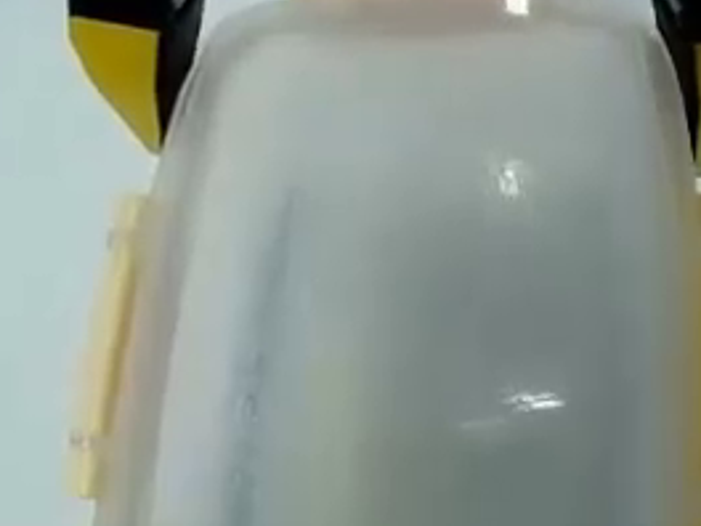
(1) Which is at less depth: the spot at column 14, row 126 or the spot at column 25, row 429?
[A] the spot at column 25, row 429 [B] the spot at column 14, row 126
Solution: A
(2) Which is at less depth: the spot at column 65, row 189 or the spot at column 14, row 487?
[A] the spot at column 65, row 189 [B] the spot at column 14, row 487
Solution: B
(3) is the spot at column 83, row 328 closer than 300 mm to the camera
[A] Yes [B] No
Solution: A
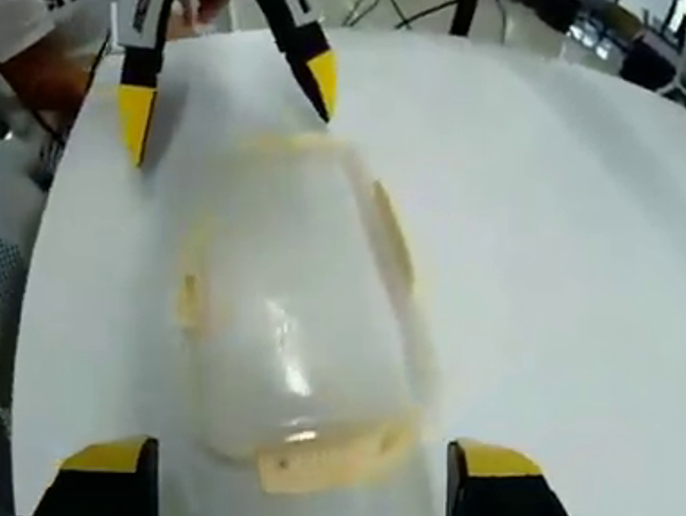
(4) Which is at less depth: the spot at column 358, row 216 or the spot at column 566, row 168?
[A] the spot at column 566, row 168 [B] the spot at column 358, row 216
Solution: B
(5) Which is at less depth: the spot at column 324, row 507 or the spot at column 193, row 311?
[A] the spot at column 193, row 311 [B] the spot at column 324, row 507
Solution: B
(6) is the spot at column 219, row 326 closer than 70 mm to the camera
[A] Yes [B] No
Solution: B
